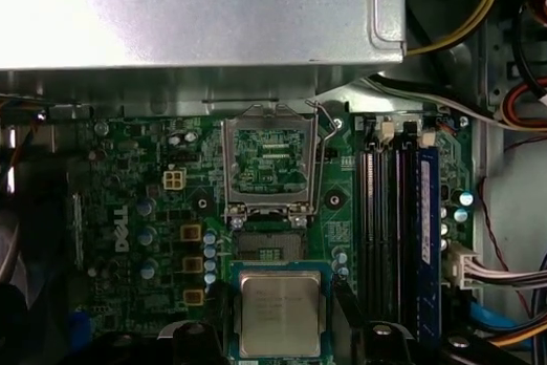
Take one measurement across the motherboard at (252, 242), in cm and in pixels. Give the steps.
Actual span ≈ 16.8 cm
Edge pixels: (72, 236), (366, 247)
Span in the image = √((366 - 72)² + (247 - 236)²) = 294 px
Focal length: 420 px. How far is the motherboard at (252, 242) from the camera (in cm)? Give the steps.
Distance from the camera = focal length × actual span / span in the image = 420 × 16.8 / 294 = 24.0 cm
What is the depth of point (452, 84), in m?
0.25
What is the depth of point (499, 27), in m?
0.24
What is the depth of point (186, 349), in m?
0.10
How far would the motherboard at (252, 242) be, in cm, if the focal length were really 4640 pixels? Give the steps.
Distance from the camera = focal length × actual span / span in the image = 4640 × 16.8 / 294 = 265.1 cm
